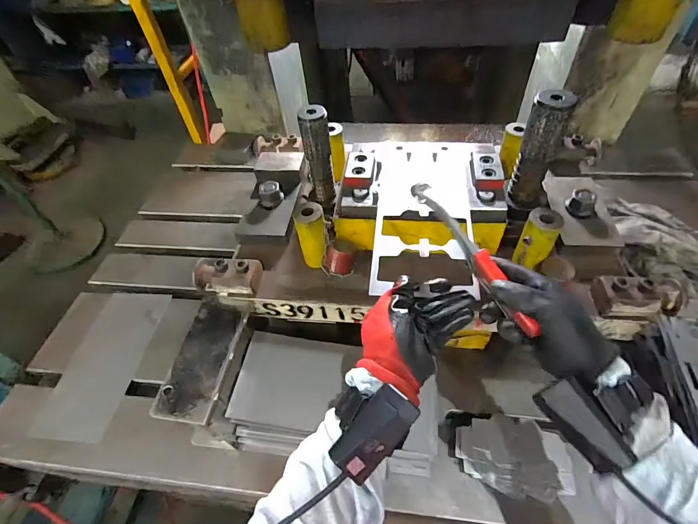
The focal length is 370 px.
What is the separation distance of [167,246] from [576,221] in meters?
0.779

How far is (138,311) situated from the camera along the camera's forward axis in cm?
66.5

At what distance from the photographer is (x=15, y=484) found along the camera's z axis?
0.585 m

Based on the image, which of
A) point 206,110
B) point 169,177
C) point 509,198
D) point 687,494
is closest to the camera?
point 687,494

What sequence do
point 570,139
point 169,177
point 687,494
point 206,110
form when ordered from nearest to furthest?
point 687,494, point 570,139, point 169,177, point 206,110

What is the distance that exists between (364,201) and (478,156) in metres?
0.186

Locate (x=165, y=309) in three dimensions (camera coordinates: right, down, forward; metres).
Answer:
(-0.337, 0.088, 0.681)

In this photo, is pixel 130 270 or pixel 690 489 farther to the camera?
pixel 130 270

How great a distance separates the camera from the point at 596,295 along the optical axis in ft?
1.532

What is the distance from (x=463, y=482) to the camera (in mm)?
469

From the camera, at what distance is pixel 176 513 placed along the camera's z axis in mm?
1268

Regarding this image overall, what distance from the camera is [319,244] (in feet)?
1.660

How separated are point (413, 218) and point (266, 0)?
286 mm

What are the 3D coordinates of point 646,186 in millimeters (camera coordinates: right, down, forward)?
(673, -171, 808)

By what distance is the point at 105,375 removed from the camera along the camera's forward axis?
62.2 cm

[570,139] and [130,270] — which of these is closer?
[570,139]

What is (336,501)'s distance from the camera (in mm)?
284

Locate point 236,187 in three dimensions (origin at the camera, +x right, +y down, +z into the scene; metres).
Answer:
(-0.287, -0.191, 0.936)

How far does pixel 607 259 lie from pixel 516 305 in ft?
0.923

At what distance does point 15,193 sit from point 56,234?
28.1cm

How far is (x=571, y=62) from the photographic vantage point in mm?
782

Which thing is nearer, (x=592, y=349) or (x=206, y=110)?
(x=592, y=349)

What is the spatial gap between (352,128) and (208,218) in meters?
0.771
